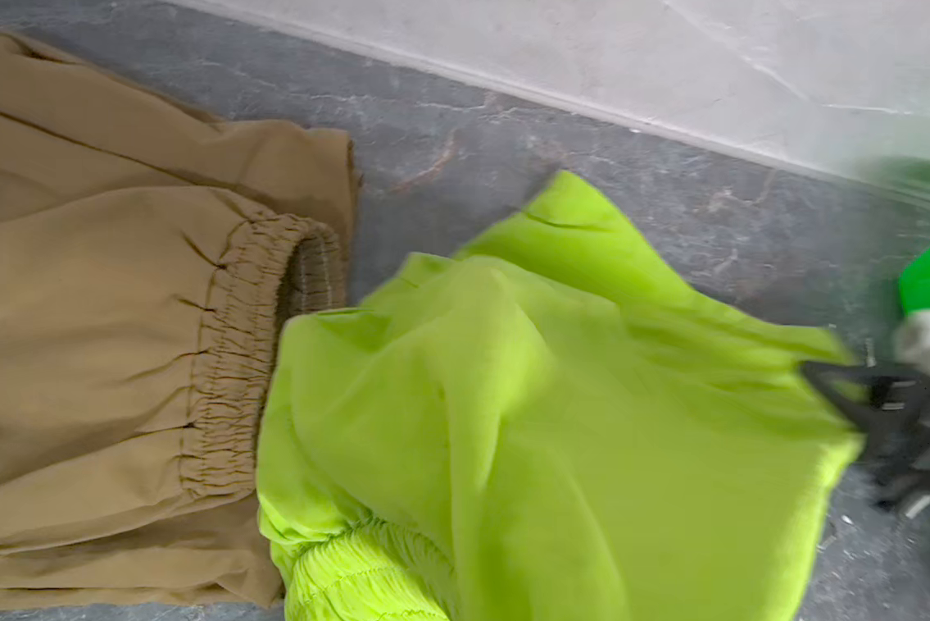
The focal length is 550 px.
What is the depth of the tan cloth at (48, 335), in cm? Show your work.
Actual size ≈ 31.3 cm
Edge pixels: (48, 47), (48, 604)
Size in the image = 604 − 47 = 557 px
Distance from the camera = focal length × actual size / size in the image = 550 × 31.3 / 557 = 30.9 cm
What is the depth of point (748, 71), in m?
0.50
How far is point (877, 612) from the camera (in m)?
0.48
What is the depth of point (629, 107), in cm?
52.8
